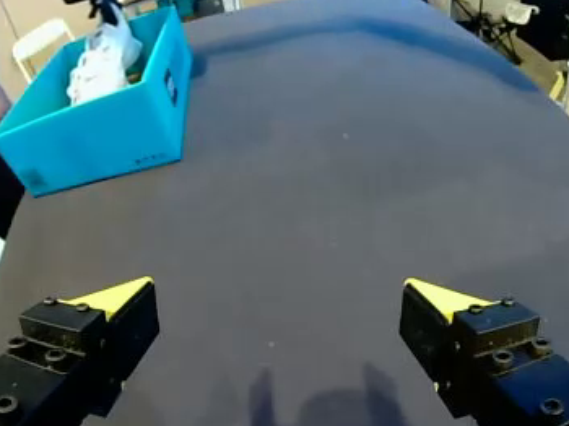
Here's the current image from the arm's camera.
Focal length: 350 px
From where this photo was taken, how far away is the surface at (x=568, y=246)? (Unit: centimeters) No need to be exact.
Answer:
approx. 30cm
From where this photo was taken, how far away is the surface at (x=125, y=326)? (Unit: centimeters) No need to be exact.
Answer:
approx. 9cm
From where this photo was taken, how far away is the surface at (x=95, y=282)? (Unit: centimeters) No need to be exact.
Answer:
approx. 38cm
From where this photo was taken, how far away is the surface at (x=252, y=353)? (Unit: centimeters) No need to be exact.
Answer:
approx. 31cm
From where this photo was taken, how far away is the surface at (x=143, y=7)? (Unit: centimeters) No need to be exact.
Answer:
approx. 177cm
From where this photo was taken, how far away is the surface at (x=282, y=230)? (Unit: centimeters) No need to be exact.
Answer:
approx. 39cm
